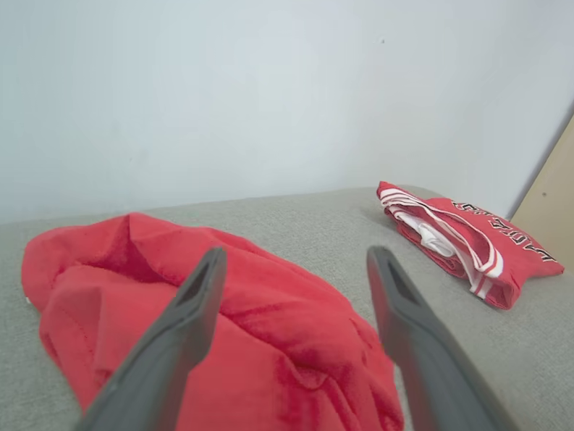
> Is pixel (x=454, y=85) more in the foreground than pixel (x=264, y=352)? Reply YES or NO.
NO
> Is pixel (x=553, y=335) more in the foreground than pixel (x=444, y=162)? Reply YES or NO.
YES
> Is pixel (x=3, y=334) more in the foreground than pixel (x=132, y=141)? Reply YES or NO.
YES
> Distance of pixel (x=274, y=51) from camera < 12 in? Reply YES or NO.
NO
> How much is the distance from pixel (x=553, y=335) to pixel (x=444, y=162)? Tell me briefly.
approx 23.4 in
